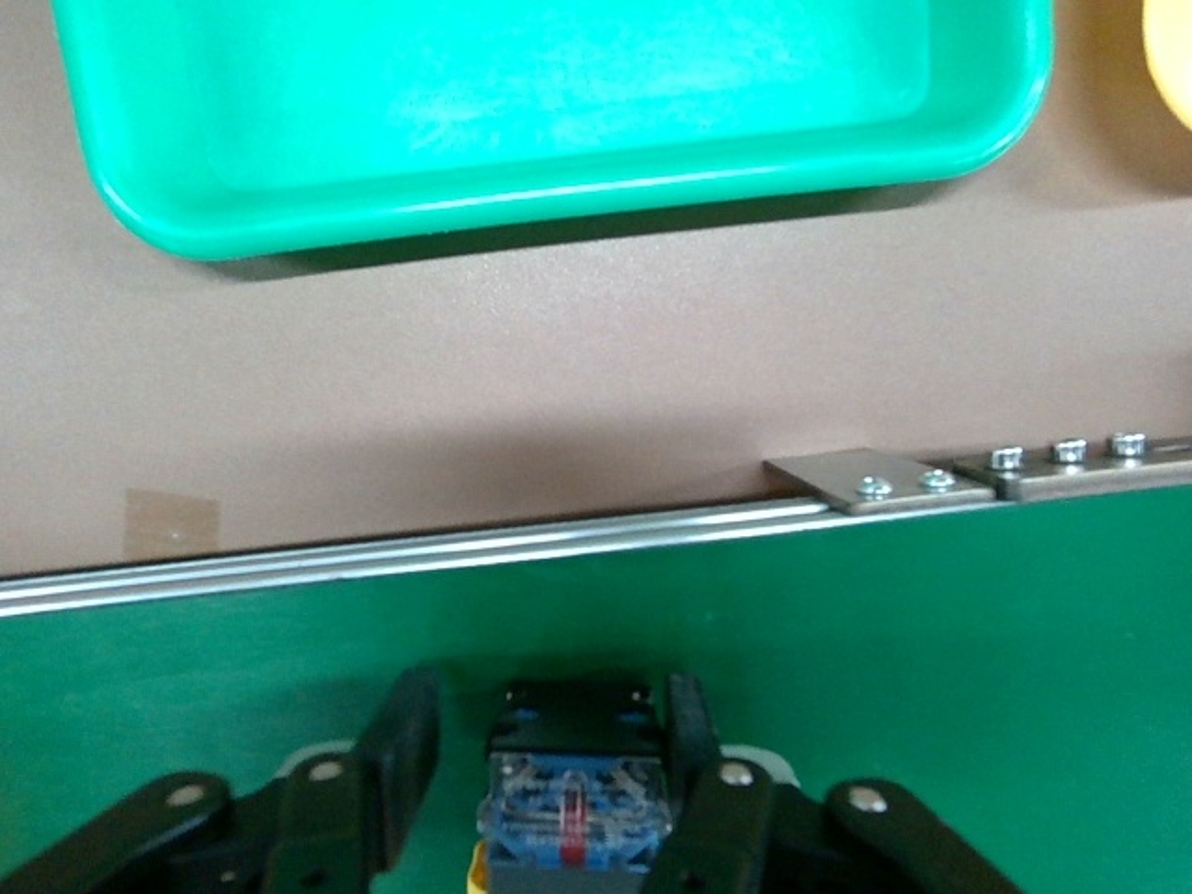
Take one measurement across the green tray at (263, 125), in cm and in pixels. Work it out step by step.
Actual size ≈ 24.4 cm
Opposite edges: (81, 129), (1023, 129)
Size in pixels = 1023 − 81 = 942 px
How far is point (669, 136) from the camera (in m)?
0.21
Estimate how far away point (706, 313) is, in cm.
21.8
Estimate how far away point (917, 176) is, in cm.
18.9
